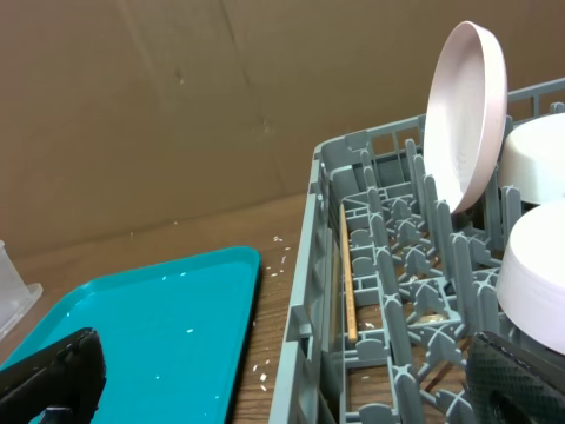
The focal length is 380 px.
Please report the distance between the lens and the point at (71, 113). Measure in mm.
639 mm
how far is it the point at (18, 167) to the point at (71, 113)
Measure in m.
0.180 m
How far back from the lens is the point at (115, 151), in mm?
661 mm
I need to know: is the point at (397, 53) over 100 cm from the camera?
no
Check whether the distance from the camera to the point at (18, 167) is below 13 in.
no
